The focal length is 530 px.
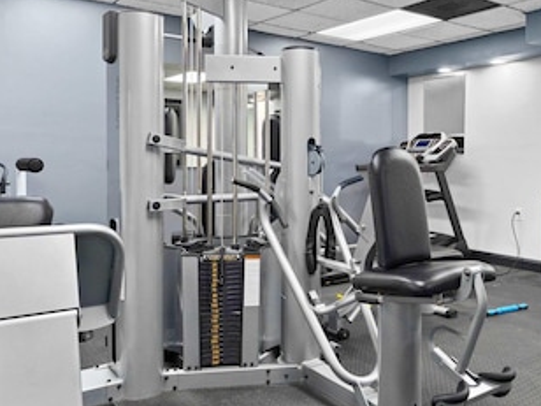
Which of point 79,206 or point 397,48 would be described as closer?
point 79,206

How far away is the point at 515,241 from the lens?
19.4ft

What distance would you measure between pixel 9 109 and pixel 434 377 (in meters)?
4.00

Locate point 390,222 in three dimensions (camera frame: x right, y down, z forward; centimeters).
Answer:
(54, 8, 230)

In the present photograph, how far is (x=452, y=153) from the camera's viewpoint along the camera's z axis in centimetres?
548

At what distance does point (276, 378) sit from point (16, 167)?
2.75 m

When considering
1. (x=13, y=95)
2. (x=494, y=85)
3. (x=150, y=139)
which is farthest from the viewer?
(x=494, y=85)

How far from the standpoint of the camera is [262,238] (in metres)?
3.14

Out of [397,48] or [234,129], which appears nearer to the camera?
[234,129]

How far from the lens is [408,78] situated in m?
7.27

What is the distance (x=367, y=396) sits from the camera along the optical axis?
2.65 m

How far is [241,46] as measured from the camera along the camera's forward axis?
10.9 feet

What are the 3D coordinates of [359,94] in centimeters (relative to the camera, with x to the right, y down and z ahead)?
(121, -147, 688)

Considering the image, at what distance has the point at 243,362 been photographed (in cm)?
299

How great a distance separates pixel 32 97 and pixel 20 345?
388cm

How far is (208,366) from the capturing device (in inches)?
117

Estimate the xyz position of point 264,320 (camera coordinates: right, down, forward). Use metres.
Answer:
(-0.01, 0.69, 3.21)

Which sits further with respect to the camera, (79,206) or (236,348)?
(79,206)

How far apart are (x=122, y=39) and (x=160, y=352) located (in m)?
1.63

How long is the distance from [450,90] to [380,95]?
3.36ft

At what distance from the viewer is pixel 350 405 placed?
2.63m

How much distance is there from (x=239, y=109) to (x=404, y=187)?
1.33 metres

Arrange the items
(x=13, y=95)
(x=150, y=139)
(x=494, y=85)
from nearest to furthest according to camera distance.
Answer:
1. (x=150, y=139)
2. (x=13, y=95)
3. (x=494, y=85)
